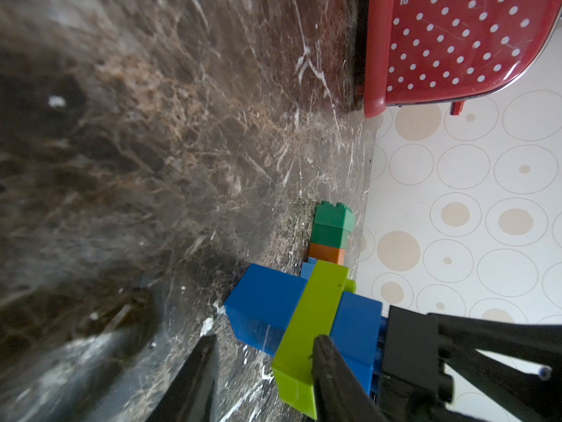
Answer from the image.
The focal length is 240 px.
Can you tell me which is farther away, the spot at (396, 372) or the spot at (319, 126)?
the spot at (319, 126)

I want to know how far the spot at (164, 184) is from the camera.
~8.8 cm

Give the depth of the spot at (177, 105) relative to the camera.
~8.8 cm

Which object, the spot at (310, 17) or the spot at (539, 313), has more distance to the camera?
the spot at (539, 313)

